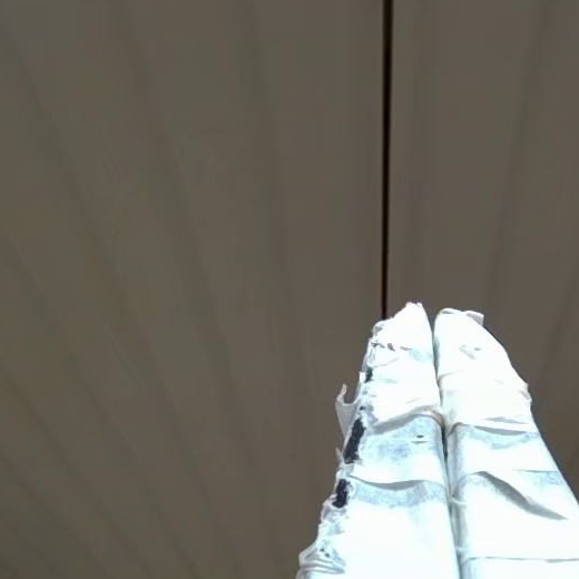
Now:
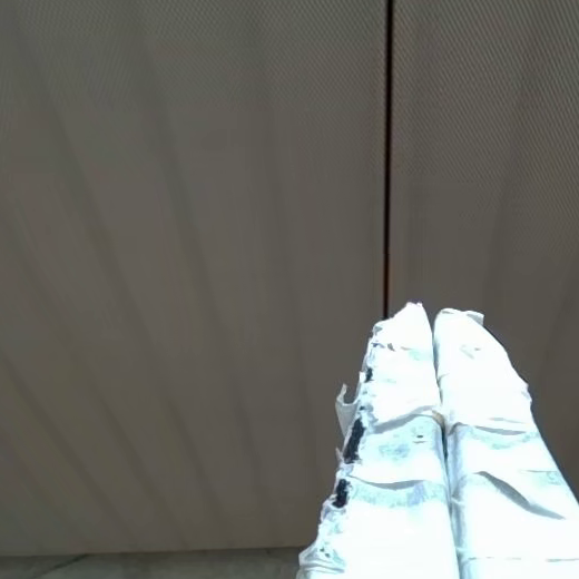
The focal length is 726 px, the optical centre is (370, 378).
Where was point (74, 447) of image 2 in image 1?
[155, 571]
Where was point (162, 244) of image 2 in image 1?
[237, 476]
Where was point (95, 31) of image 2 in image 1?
[213, 397]
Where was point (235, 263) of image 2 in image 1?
[284, 483]
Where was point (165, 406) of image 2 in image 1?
[225, 550]
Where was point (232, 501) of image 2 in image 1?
out of view
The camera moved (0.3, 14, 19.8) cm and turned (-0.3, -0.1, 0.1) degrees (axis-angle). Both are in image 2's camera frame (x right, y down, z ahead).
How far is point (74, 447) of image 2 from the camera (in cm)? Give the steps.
In image 1: (155, 571)
Lens distortion: small
Corrected for the turn = (155, 571) rotated by (0.3, 0.1, -0.1) degrees = (157, 567)
Disparity in y = 567 - 447 = 120 px
Pixels from centre = 567 - 378 = 189 px
Depth = (focal length * move down - pixels from centre * move ahead) / disparity = (726 * 14 - 189 * 19.8) / 120 = (10164 - 3742.2) / 120 = 6421.8 / 120 = 53.5 cm
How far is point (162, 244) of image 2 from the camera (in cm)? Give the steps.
In image 1: (237, 476)
Lens distortion: small
Corrected for the turn = (237, 476) rotated by (0.3, 0.1, -0.1) degrees = (239, 472)
Disparity in y = 472 - 244 = 228 px
Pixels from centre = 472 - 378 = 94 px
Depth = (focal length * move down - pixels from centre * move ahead) / disparity = (726 * 14 - 94 * 19.8) / 228 = (10164 - 1861.2) / 228 = 8302.8 / 228 = 36.4 cm
